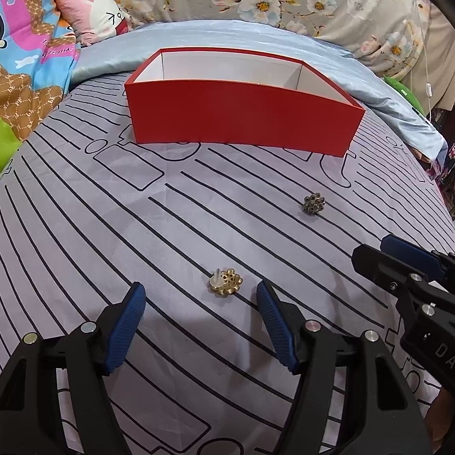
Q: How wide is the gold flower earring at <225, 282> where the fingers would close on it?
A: 1.7 cm
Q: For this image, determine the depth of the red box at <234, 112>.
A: 16.7 cm
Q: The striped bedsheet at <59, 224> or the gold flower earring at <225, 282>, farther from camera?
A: the striped bedsheet
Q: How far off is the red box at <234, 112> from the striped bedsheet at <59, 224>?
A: 17.4 cm
